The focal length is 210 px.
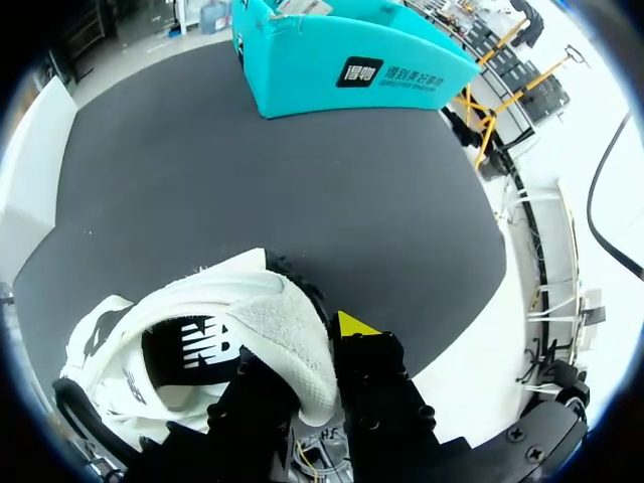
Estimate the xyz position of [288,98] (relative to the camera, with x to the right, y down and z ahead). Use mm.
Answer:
(-45, -177, 227)

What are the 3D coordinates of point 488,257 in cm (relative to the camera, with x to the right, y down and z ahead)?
(31.9, 3.8, 32.2)

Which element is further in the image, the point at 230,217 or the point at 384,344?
the point at 230,217

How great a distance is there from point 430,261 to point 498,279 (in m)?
0.222

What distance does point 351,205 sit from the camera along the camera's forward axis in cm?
25.7

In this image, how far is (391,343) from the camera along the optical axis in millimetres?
83

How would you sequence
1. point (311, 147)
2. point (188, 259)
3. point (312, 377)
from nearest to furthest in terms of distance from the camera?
point (312, 377), point (188, 259), point (311, 147)

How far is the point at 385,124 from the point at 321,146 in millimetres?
133

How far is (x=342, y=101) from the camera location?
270mm

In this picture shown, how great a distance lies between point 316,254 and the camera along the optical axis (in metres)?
0.234

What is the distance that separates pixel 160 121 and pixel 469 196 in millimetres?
544

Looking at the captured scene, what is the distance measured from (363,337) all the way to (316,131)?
264mm

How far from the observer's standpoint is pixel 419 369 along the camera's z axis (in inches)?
9.39

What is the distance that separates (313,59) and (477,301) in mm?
436

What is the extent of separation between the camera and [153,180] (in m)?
0.197

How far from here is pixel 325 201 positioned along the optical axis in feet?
0.817

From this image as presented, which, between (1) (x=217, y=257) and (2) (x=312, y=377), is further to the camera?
(1) (x=217, y=257)

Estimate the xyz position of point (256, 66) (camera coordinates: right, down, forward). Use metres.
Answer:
(-0.086, -0.217, 0.196)

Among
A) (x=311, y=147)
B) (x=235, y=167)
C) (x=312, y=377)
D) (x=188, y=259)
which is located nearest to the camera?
(x=312, y=377)

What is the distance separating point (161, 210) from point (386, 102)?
0.374m

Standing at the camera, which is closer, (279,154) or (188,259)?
(188,259)

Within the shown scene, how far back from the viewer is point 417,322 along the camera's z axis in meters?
0.251

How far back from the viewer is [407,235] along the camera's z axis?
0.271 metres
